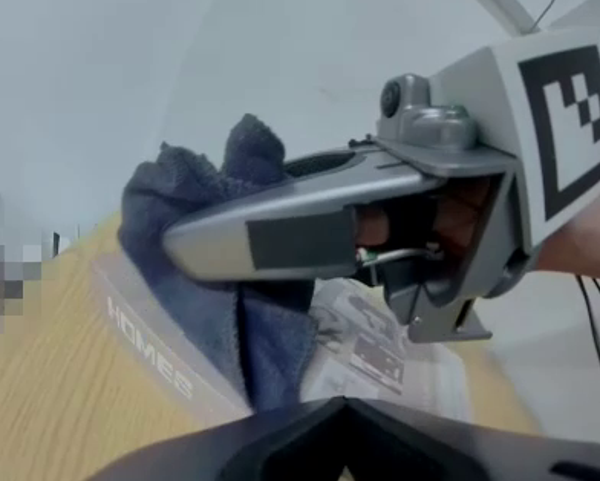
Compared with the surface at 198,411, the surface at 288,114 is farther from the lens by 40 centimeters.
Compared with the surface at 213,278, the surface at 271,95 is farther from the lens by 37 centimeters.
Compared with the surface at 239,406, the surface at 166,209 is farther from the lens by 3 centimeters.
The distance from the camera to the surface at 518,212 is 7 centimeters.
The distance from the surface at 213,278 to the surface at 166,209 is 4 centimeters.
